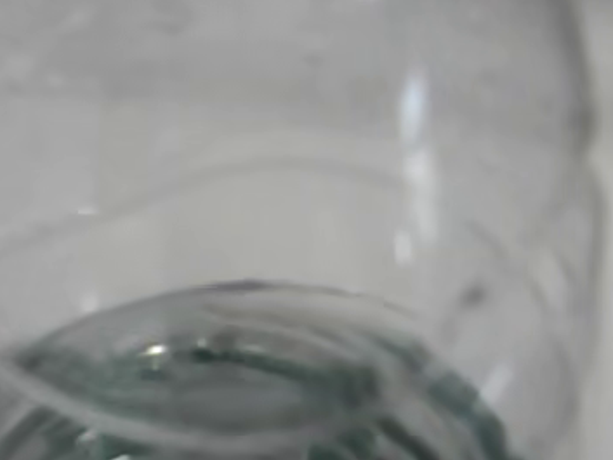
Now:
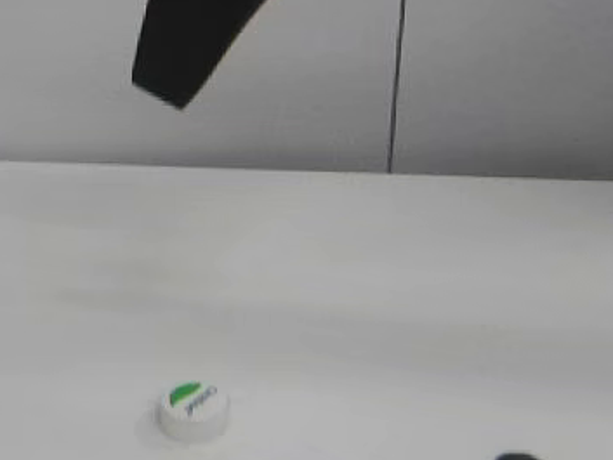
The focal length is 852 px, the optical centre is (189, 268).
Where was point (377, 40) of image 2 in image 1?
out of view
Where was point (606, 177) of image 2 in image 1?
out of view
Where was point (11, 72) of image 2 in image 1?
out of view
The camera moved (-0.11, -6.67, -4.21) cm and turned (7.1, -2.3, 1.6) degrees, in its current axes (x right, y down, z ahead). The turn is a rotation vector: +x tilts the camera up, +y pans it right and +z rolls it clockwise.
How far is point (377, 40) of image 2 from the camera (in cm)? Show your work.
Same point in image 1: out of view, so can't triangulate
Depth ≈ 59.8 cm
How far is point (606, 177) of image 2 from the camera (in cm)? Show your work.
Same point in image 1: out of view, so can't triangulate
Depth ≈ 62.4 cm
